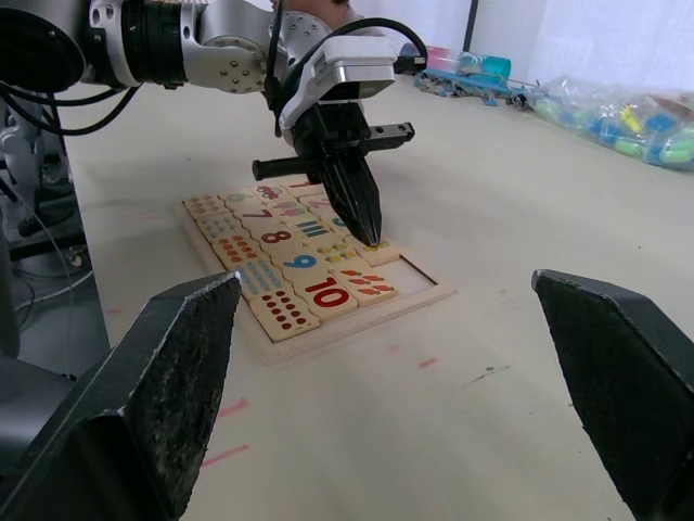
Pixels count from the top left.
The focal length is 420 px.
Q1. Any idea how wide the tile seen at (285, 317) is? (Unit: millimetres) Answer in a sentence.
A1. The real-world width of the tile seen at (285, 317) is close to 28 mm.

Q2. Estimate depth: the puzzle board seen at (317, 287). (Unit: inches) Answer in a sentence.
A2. From the lens, the puzzle board seen at (317, 287) is about 10.0 in away.

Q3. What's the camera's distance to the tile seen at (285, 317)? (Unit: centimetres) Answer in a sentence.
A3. The tile seen at (285, 317) is at a depth of 23.0 cm.

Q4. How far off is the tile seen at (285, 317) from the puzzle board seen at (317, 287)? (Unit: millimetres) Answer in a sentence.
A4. Measured in 3D, the distance from the puzzle board seen at (317, 287) to the tile seen at (285, 317) is 32 mm.

